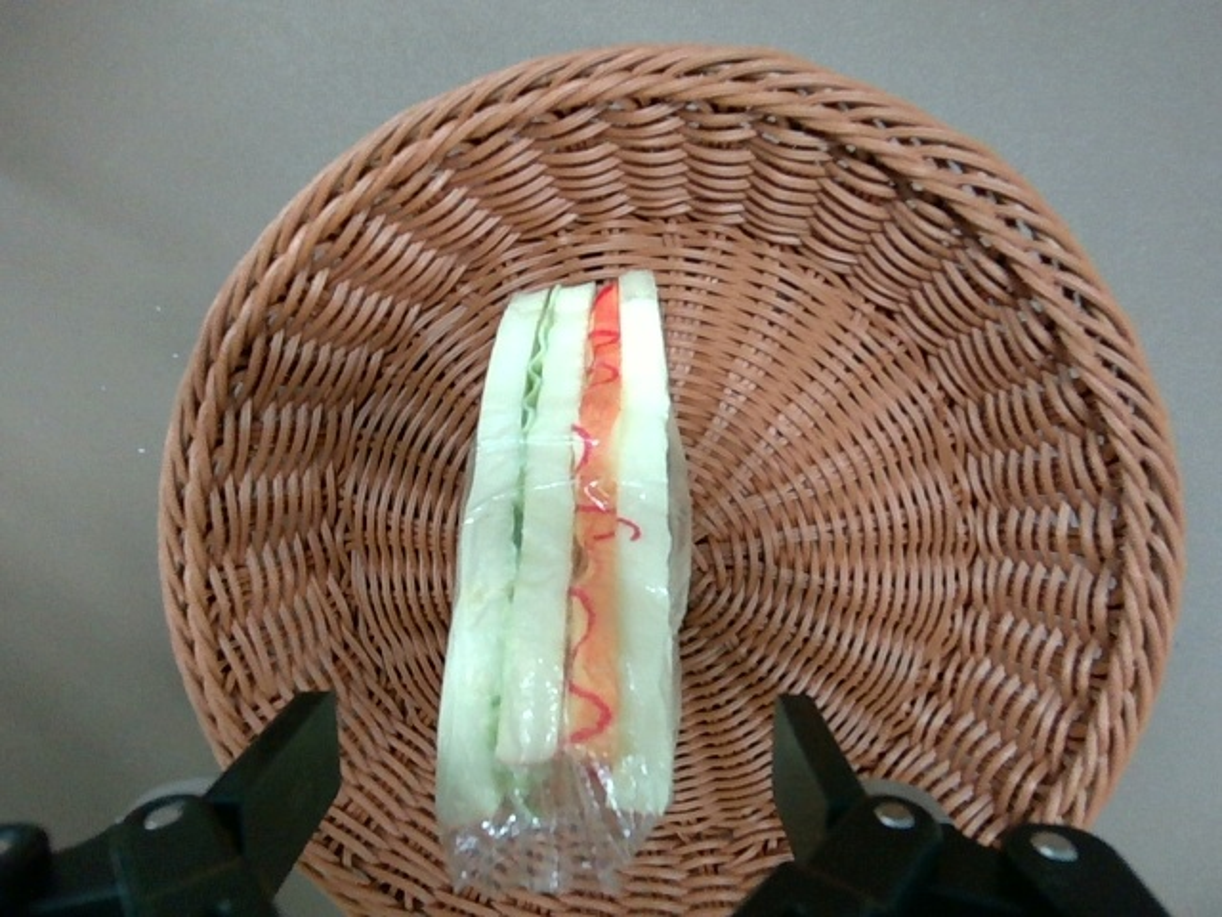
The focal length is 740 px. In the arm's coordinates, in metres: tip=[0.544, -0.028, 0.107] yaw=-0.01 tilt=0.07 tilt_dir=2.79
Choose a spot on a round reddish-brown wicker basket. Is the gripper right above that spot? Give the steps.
Round reddish-brown wicker basket: pixel (936, 486)
Where the gripper would land: (561, 705)
Error right in the image ≈ 0.113 m
Error up in the image ≈ 0.033 m
Image right, in the arm's axes = (cos(yaw), sin(yaw)) = (cos(-0.01), sin(-0.01)) = (1.000, -0.010)
Image up, in the arm's axes = (-sin(yaw), cos(yaw)) = (0.010, 1.000)
Move = error right × image right + error up × image up = 0.113 × (1.000, -0.010) + 0.033 × (0.010, 1.000) = (0.113, 0.032) m
Goal = tip + move = (0.544, -0.028) + (0.113, 0.032) = (0.657, 0.004) m
Length of the move = √(0.113² + 0.032²) = 0.117 m
Lined up (within 0.02 m)? 0.117 ≥ 0.02, so no
